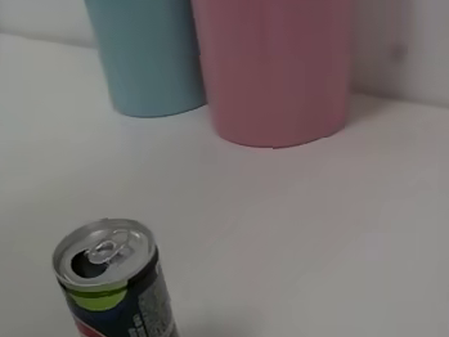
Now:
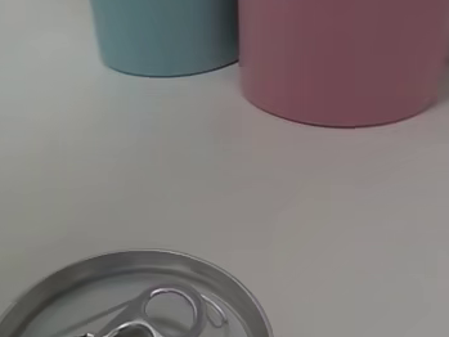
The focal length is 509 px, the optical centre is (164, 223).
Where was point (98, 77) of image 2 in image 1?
[108, 119]
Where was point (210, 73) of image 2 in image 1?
[189, 111]
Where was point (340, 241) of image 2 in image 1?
[258, 221]
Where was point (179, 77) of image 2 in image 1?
[167, 116]
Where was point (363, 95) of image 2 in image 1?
[285, 124]
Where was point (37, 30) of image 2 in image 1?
[62, 82]
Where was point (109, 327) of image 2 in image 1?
[98, 244]
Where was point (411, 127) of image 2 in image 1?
[322, 144]
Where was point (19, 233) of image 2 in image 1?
[59, 230]
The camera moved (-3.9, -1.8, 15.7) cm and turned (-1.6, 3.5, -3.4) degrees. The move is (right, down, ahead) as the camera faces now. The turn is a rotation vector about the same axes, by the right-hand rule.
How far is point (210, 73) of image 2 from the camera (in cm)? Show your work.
Match in image 1: (189, 111)
Lens distortion: small
Corrected for the turn = (189, 111) rotated by (1.6, -3.5, 3.4) degrees = (165, 97)
Disparity in x = 165 - 210 = -45 px
Pixels from centre = 165 - 164 = 1 px
Depth = (focal length * move right - pixels from centre * move ahead) / disparity = (509 * (-3.9) - 1 * 15.7) / (-45) = (-1985.1 - 15.7) / (-45) = -2000.8 / (-45) = 44.5 cm
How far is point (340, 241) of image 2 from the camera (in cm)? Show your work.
Match in image 1: (258, 221)
Lens distortion: small
Corrected for the turn = (258, 221) rotated by (1.6, -3.5, 3.4) degrees = (227, 211)
Disparity in x = 227 - 340 = -113 px
Pixels from centre = 227 - 164 = 63 px
Depth = (focal length * move right - pixels from centre * move ahead) / disparity = (509 * (-3.9) - 63 * 15.7) / (-113) = (-1985.1 - 989.1) / (-113) = -2974.2 / (-113) = 26.3 cm
